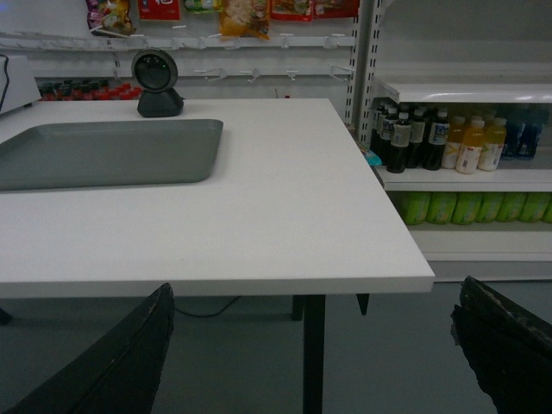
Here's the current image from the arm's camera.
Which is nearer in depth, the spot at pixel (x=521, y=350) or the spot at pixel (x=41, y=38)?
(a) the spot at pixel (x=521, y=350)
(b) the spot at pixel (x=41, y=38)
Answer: (a)
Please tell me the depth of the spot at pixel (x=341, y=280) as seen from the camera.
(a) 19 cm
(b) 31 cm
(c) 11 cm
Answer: (b)
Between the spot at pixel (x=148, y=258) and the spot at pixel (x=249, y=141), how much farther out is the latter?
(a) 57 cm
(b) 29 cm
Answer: (b)
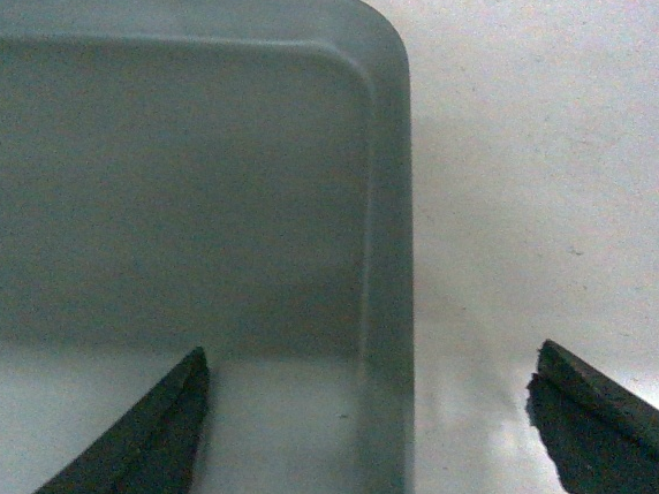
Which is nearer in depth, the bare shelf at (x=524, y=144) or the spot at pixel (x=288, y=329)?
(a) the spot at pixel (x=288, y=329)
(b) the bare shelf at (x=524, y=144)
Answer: (a)
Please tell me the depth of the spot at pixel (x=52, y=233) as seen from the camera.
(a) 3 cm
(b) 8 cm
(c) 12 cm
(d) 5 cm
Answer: (c)
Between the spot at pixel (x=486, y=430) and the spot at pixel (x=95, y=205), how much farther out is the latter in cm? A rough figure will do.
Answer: 2 cm.
